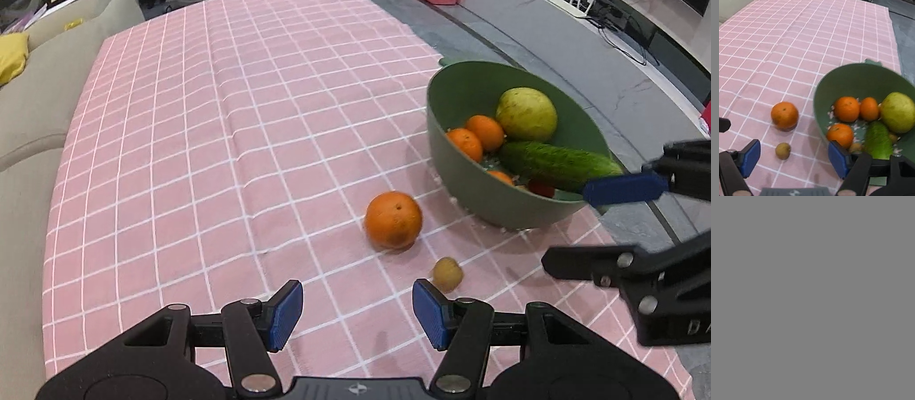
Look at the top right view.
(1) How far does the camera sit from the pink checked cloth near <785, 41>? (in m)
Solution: about 0.475 m
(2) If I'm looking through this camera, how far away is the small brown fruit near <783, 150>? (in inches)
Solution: about 10.3 in
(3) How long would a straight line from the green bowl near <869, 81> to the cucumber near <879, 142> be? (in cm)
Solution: about 15.1 cm
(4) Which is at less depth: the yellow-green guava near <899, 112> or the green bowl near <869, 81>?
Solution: the yellow-green guava
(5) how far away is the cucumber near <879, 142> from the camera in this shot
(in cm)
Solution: about 18.4 cm
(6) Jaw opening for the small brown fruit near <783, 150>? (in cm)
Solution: about 2.4 cm
